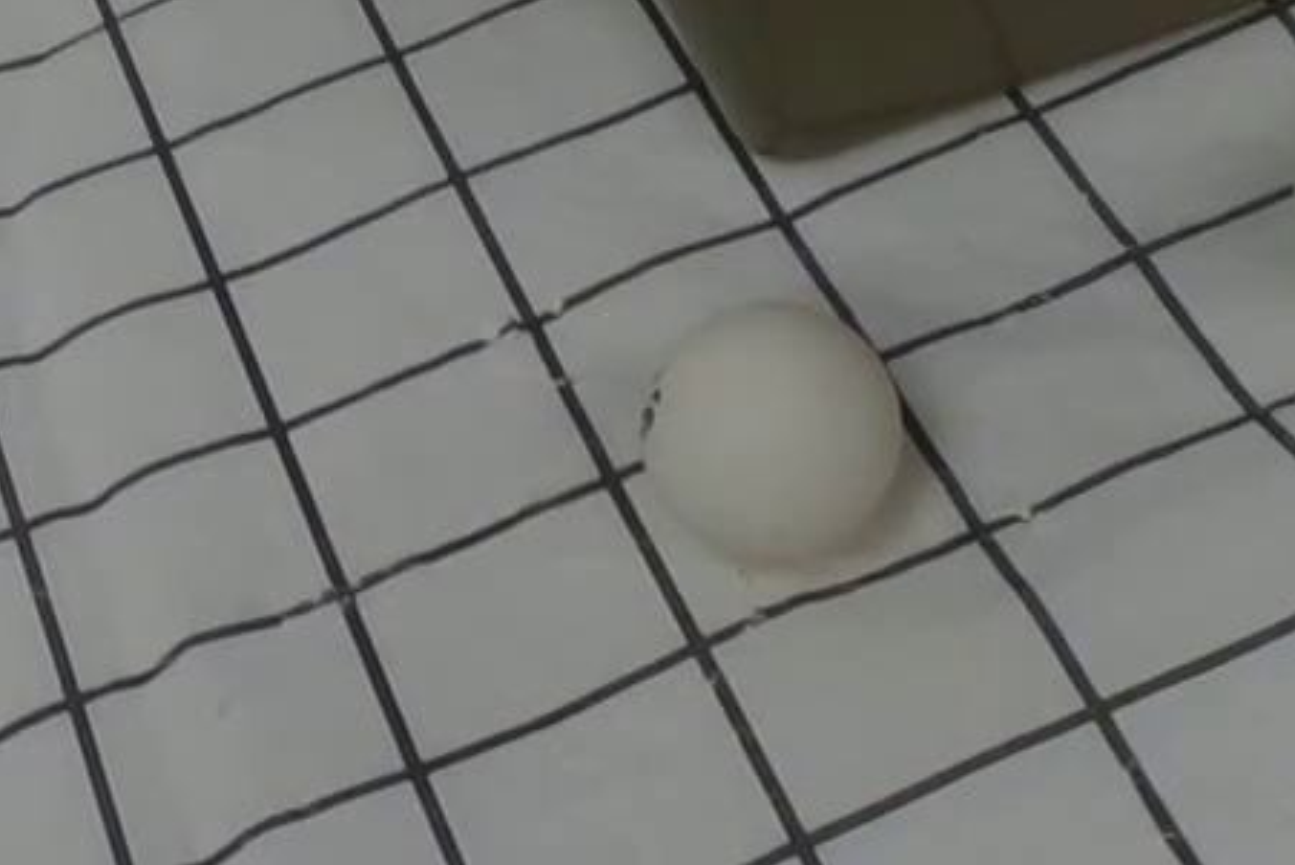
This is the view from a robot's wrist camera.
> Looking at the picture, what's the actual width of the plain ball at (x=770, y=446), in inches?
around 1.5 in
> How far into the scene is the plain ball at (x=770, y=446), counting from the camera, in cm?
around 38.4 cm
